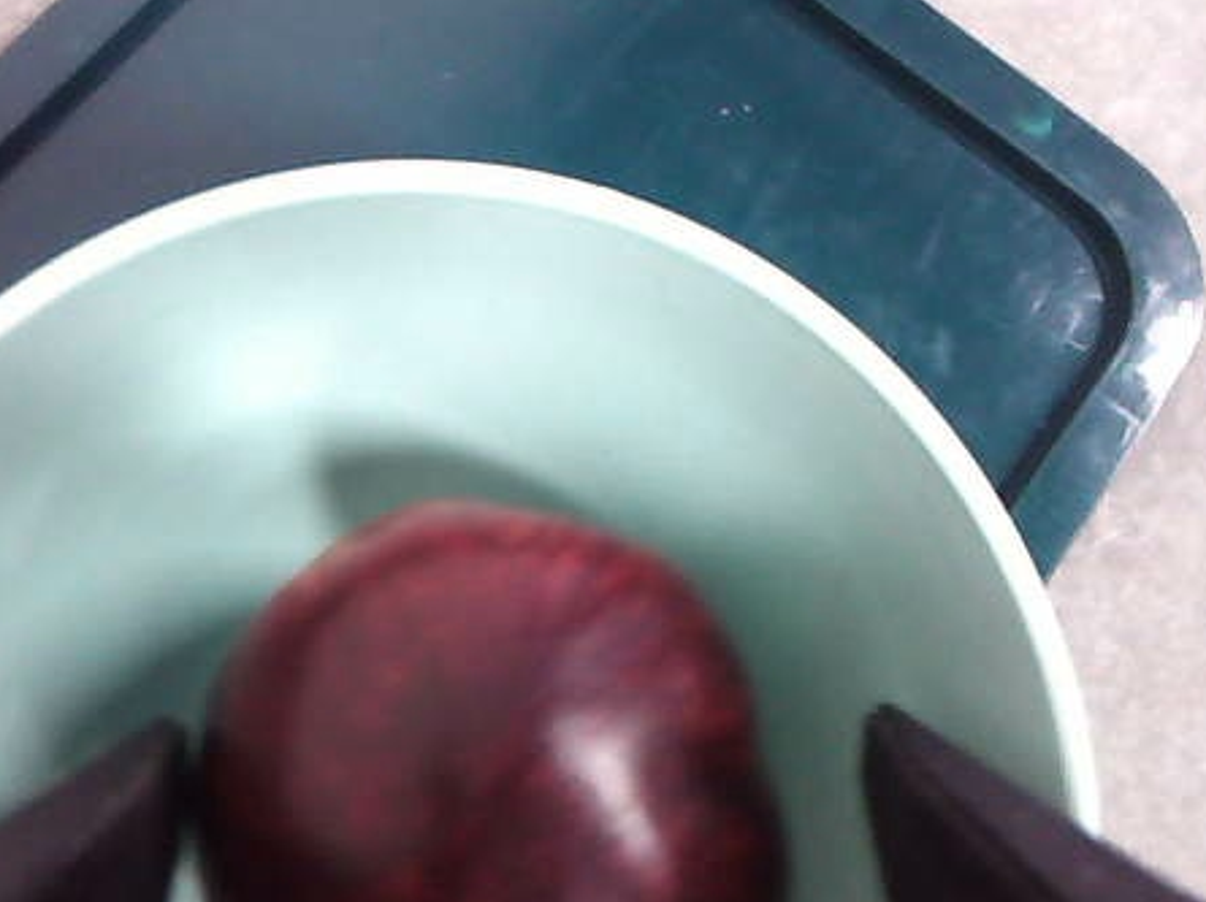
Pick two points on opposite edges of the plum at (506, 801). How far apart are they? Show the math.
True size ≈ 5.3 cm
Edge pixels: (201, 801), (776, 801)
Size in pixels = 776 - 201 = 575 px
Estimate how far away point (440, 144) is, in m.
0.185
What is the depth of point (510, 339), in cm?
14.3
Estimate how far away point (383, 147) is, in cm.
18.4
